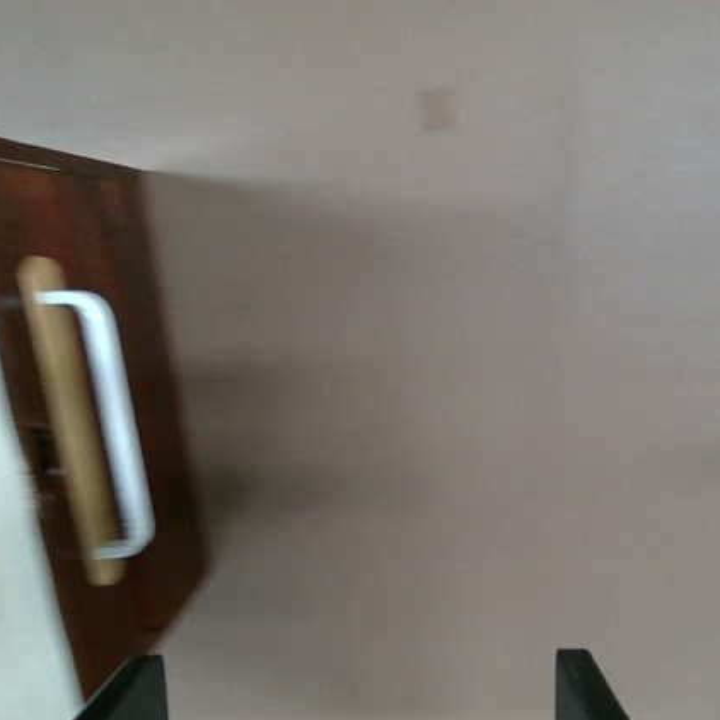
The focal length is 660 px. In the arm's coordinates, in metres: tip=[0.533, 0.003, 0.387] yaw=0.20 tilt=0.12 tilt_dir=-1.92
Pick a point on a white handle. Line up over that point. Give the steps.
White handle: at (96, 314)
Going straight down, the gripper lands at: (417, 358)
Gap right in the picture ≈ -0.182 m
Gap up in the picture ≈ 0.052 m
Picture right, in the arm's axes = (cos(yaw), sin(yaw)) = (cos(0.20), sin(0.20)) = (0.980, 0.199)
Picture up, in the arm's axes = (-sin(yaw), cos(yaw)) = (-0.199, 0.980)
Move = gap right × picture right + gap up × picture up = -0.182 × (0.980, 0.199) + 0.052 × (-0.199, 0.980) = (-0.189, 0.015) m
Goal = tip + move = (0.533, 0.003) + (-0.189, 0.015) = (0.344, 0.018) m
Length of the move = √((-0.189)² + 0.015²) = 0.190 m
Lined up already (within 0.02 m)? 0.190 ≥ 0.02, so no
